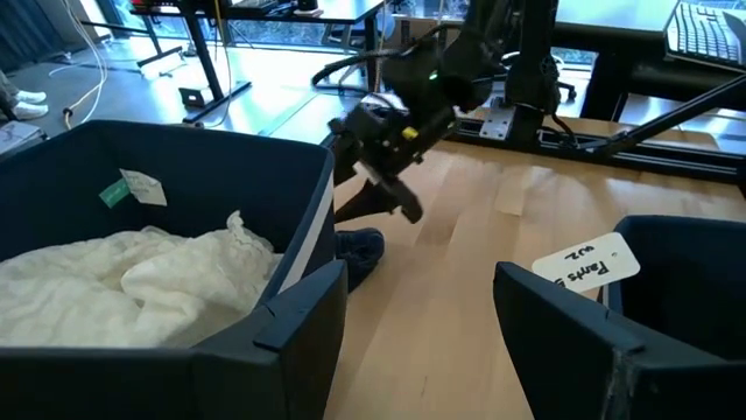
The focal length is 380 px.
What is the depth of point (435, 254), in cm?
55.9
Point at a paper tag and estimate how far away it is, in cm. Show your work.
Pixel: (584, 263)
Opposite edges: (578, 245), (592, 289)
Size in the image = √((592 - 578)² + (289 - 245)²) = 46 px
Real size ≈ 2.4 cm
Depth = focal length · real size / size in the image = 380 · 2.4 / 46 = 19.8 cm
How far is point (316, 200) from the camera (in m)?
0.246
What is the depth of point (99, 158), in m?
0.362
